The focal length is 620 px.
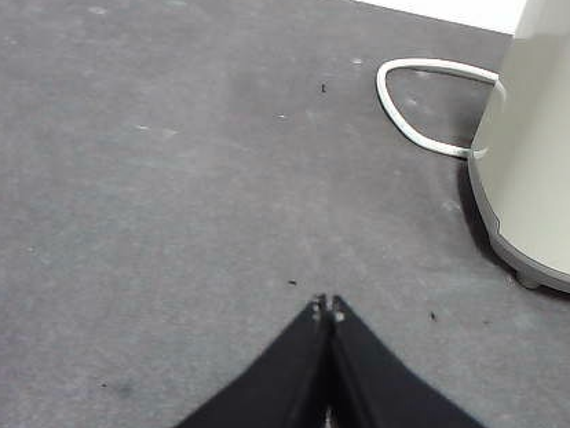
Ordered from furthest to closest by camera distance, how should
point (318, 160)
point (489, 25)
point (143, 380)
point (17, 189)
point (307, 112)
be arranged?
point (489, 25) > point (307, 112) > point (318, 160) > point (17, 189) > point (143, 380)

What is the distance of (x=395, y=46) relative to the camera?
24.71 inches

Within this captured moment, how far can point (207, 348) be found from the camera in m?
0.274

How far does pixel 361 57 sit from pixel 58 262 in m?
0.376

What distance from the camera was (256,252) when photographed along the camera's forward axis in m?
0.330

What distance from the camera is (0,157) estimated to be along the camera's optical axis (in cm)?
36.1

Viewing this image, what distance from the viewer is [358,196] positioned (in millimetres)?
389

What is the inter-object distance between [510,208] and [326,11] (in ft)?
1.371

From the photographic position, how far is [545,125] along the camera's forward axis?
11.84 inches

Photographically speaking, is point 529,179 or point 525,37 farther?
point 525,37

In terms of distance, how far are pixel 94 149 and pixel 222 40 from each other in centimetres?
21.8

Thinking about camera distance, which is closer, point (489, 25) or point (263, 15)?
point (263, 15)

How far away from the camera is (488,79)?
585 mm

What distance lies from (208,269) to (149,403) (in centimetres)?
8.2

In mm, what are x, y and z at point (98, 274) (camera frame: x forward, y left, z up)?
(299, 86, -28)

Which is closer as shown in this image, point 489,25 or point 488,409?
point 488,409

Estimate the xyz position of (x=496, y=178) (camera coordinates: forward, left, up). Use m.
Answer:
(0.351, -0.121, 0.020)

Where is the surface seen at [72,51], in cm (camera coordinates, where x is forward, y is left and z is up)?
(48.5, 16.1, 12.4)

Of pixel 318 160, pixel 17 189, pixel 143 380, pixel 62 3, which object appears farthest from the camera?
pixel 62 3

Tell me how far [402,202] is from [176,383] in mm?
193

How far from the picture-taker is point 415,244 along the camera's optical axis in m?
0.358

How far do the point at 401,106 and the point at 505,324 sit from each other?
0.804ft

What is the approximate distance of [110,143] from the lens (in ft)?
1.283
